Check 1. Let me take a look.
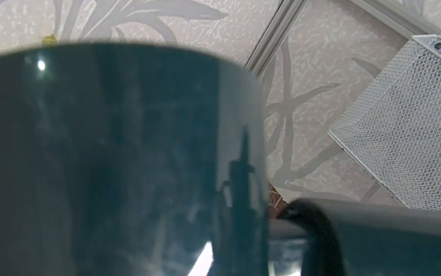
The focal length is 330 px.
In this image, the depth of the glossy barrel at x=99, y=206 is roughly 4 centimetres.
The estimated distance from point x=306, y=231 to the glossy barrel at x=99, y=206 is 5 centimetres.
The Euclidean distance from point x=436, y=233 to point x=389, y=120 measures 69 centimetres.
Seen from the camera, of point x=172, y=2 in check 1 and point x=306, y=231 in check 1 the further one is point x=172, y=2 in check 1.
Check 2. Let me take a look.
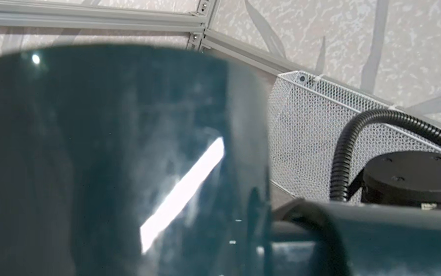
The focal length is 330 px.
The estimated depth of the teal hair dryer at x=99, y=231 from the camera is 4 centimetres.
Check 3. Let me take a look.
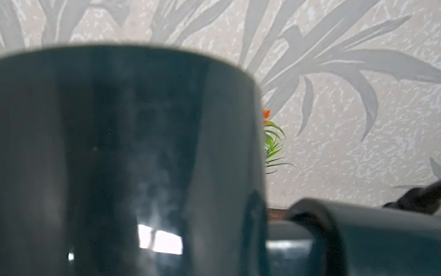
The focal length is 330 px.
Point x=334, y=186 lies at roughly 73 centimetres from the camera.
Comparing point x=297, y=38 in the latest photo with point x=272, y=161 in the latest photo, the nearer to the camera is point x=297, y=38 in the latest photo.
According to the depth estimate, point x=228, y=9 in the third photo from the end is 75 centimetres from the camera.
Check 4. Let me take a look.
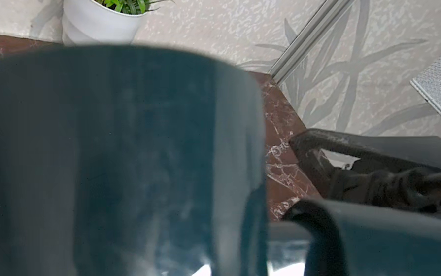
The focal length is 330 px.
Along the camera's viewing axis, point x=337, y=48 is 87 centimetres out.
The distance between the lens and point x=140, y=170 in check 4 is 4 centimetres.
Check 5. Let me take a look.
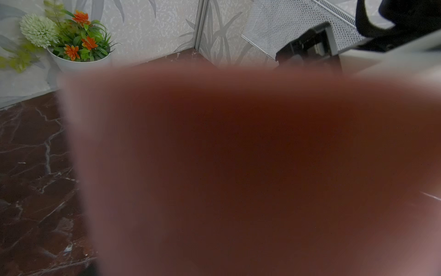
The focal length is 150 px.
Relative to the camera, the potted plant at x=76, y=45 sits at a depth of 36 centimetres.
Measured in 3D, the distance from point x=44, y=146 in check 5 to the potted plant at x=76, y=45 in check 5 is 23 centimetres.
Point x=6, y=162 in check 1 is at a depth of 4 centimetres.
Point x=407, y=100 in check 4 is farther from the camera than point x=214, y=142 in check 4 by 72 centimetres.
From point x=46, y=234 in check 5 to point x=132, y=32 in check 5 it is 57 centimetres.
